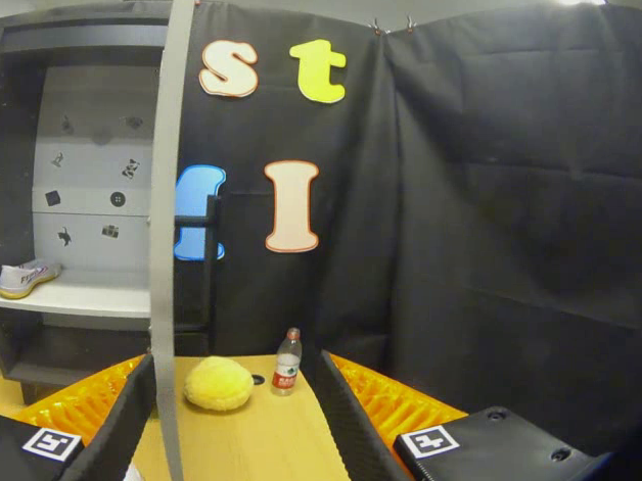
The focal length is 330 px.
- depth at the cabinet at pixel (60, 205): 63 centimetres
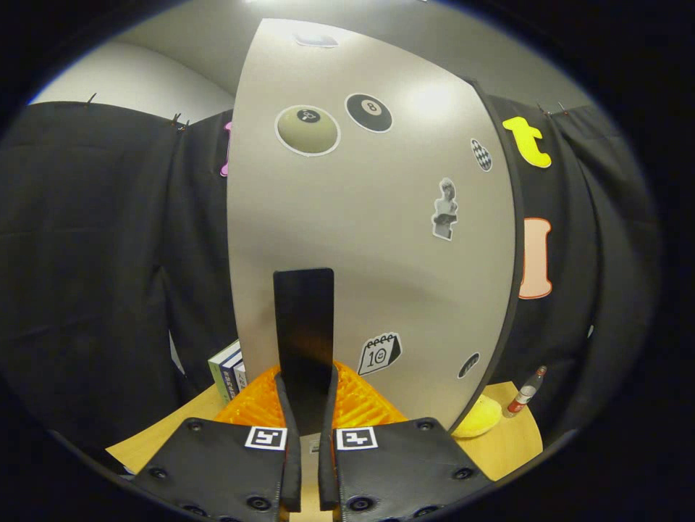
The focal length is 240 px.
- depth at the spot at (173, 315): 82 centimetres
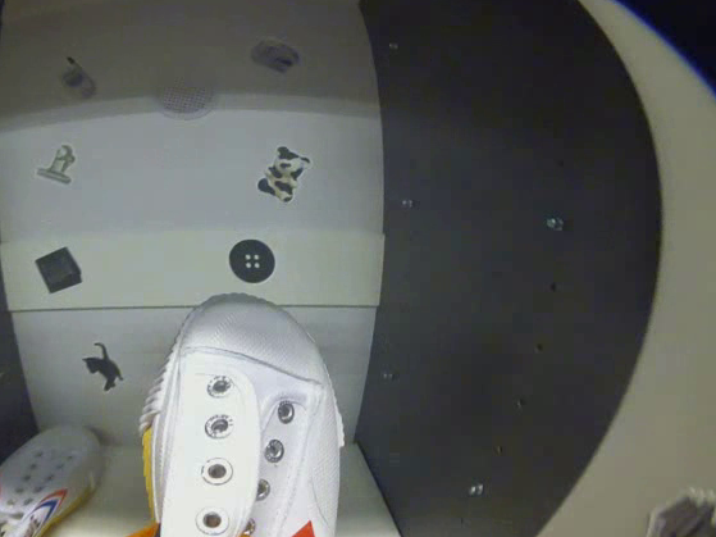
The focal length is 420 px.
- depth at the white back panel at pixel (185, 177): 32 centimetres
